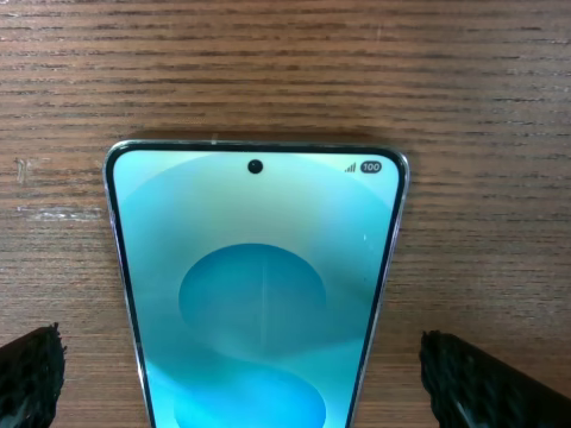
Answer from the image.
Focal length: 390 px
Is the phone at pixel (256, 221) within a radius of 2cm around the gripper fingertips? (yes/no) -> no
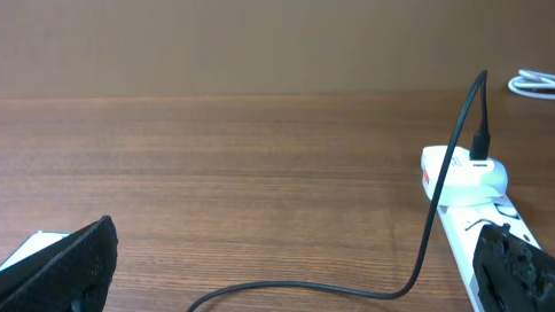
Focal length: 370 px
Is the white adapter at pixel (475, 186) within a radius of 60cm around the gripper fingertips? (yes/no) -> yes
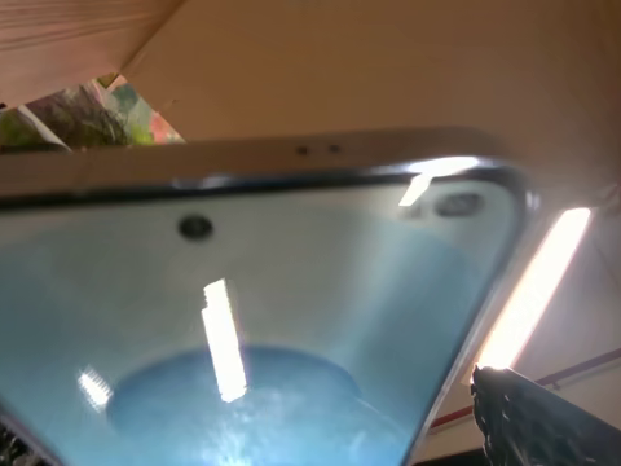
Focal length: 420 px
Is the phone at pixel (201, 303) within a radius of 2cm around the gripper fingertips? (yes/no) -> no
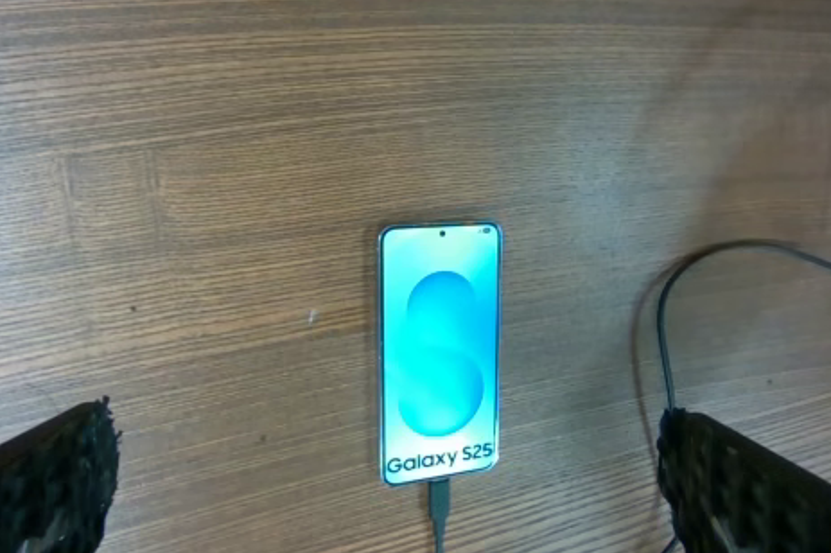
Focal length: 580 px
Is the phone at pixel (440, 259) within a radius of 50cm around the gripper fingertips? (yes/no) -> yes
